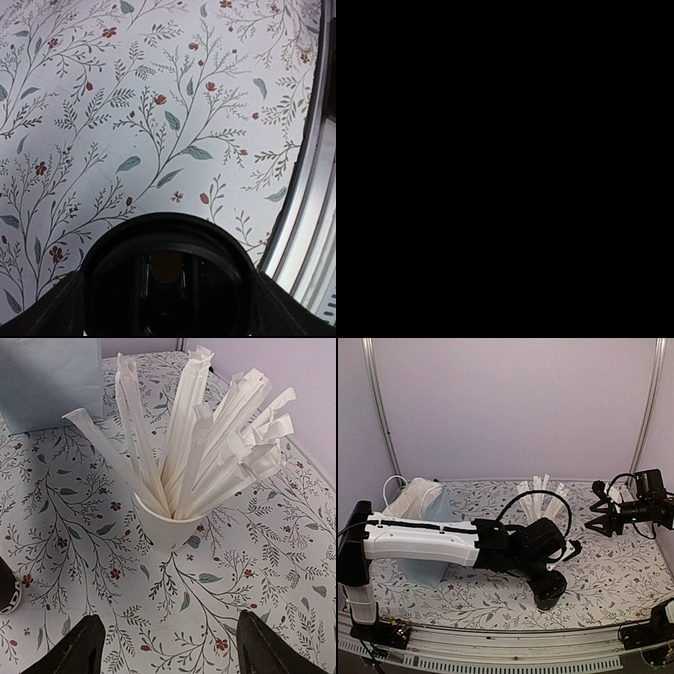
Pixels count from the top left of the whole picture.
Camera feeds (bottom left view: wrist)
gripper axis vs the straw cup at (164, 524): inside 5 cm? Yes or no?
Yes.
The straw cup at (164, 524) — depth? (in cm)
22.9
